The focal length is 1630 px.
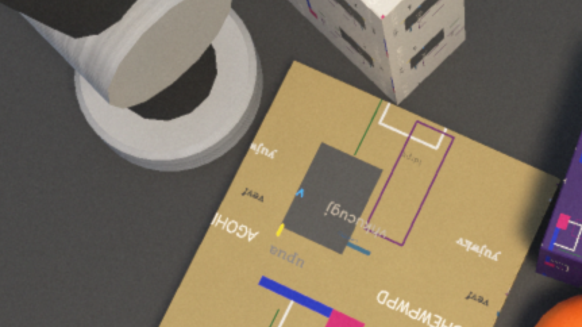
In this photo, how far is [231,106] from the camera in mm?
926

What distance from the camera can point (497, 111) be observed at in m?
0.943

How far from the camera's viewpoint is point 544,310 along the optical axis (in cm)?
91.3

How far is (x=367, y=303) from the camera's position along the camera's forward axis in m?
0.911

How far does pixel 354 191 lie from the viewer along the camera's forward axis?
927 millimetres

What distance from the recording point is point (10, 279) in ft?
3.126

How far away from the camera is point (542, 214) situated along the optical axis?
0.911m
